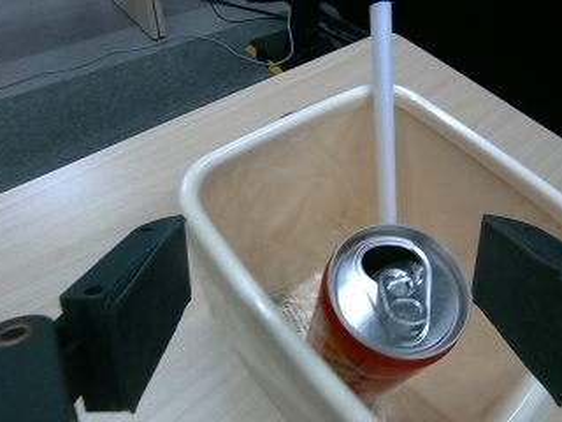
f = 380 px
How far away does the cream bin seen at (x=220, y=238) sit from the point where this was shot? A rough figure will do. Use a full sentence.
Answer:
Relative to the camera, the cream bin seen at (x=220, y=238) sits at a depth of 6 in.
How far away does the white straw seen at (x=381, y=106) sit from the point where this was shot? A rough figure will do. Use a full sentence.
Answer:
Relative to the camera, the white straw seen at (x=381, y=106) sits at a depth of 8 in.
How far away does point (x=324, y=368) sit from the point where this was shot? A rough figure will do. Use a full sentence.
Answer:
Relative to the camera, point (x=324, y=368) sits at a depth of 5 in.
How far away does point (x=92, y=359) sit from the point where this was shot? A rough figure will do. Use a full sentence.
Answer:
Relative to the camera, point (x=92, y=359) sits at a depth of 3 in.
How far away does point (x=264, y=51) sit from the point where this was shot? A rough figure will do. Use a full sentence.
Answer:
Relative to the camera, point (x=264, y=51) sits at a depth of 61 in.
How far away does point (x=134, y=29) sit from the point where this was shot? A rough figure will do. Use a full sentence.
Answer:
Relative to the camera, point (x=134, y=29) sits at a depth of 64 in.
